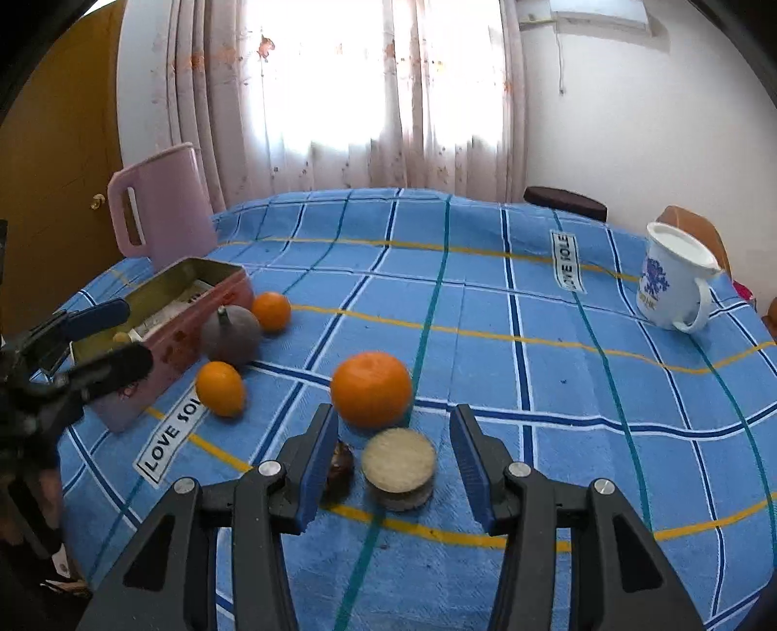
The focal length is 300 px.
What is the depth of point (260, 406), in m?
0.186
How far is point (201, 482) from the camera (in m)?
0.136
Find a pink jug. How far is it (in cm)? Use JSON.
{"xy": [174, 215], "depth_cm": 37.4}
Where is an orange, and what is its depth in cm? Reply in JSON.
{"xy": [370, 389], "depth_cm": 15.8}
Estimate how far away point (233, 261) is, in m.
0.397
